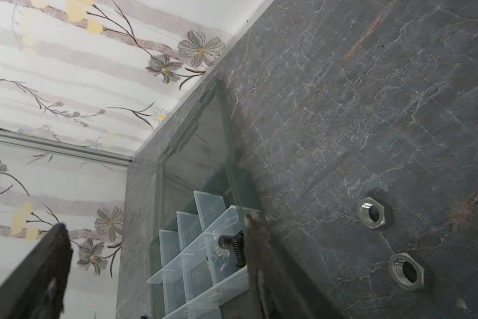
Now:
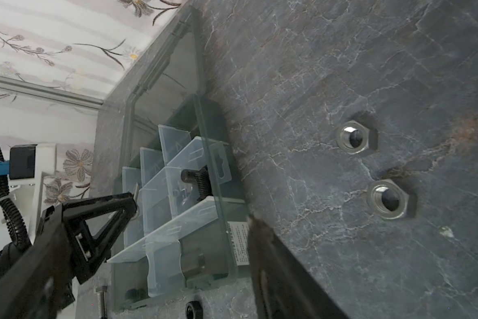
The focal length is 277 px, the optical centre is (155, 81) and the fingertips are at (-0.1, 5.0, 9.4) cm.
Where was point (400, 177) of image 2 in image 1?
[416, 251]
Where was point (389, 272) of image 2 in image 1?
out of view
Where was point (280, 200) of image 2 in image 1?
[314, 268]
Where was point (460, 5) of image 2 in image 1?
[443, 104]
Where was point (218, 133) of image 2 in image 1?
[250, 199]
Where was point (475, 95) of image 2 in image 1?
[465, 181]
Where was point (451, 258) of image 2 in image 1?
out of view
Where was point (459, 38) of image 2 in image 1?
[446, 132]
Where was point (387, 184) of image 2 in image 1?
[405, 257]
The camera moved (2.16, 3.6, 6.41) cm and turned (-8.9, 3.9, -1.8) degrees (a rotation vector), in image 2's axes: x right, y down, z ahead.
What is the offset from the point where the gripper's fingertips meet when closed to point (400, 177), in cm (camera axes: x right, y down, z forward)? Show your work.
Same point in image 1: (416, 251)
Lens distortion: small
With the camera's turn undone = (416, 251) rotated by (8.9, -3.9, 1.8) degrees = (361, 196)
Disparity in x = 361 - 400 = -39 px
Pixels from centre = 361 - 155 = 206 px
Depth = (focal length · move right - pixels from centre · move ahead) / disparity = (277 · 2.16 - 206 · 6.41) / (-39) = (598.32 - 1320.46) / (-39) = -722.14 / (-39) = 18.5 cm
Right of the camera ≈ 16.3 cm
Down from the camera ≈ 6.1 cm
From the fingertips = (right, down, depth) - fingertips = (16.3, 6.1, 18.5) - (-0.1, 5.0, 9.4) = (16.4, 1.1, 9.1) cm
Would closing now pinch that exact spot? no
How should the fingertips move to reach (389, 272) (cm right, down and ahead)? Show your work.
Same point in image 1: out of view, so can't triangulate
Depth by eye ≈ 18.6 cm
Right of the camera ≈ 15.7 cm
Down from the camera ≈ 12.1 cm
From the fingertips = (right, down, depth) - fingertips = (15.7, 12.1, 18.6) - (-0.1, 5.0, 9.4) = (15.8, 7.1, 9.2) cm
Would closing now pinch that exact spot? no
